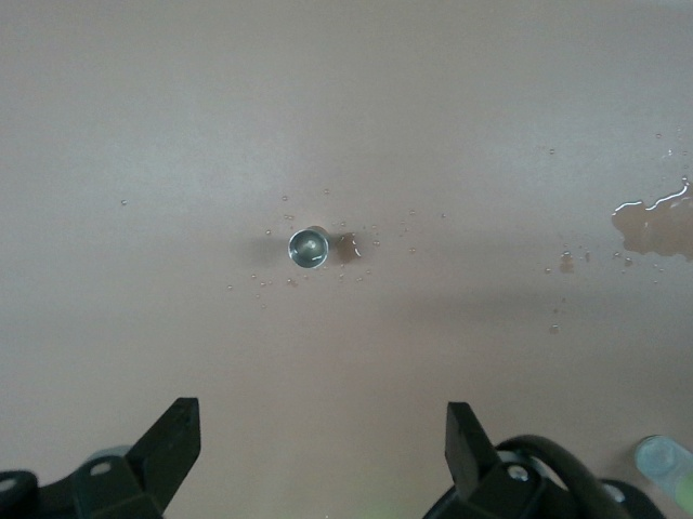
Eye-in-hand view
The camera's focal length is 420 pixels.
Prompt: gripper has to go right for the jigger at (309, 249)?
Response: no

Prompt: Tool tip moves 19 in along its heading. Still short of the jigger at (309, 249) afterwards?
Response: no

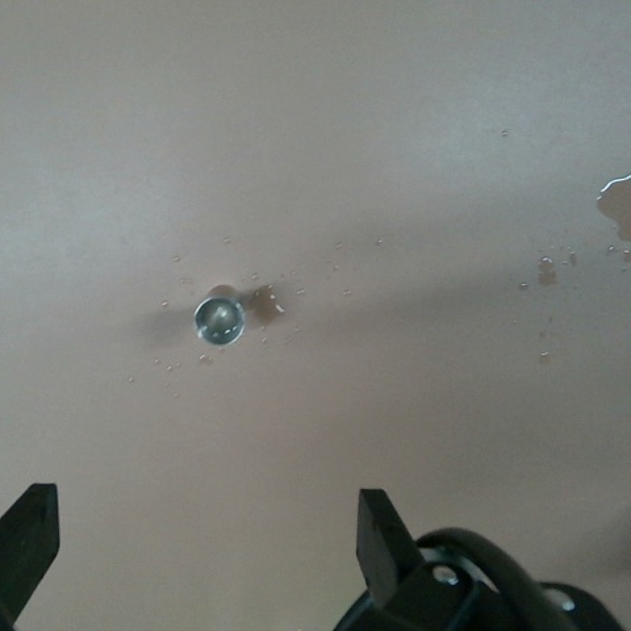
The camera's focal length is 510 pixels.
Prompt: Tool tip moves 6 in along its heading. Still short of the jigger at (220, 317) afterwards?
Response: yes

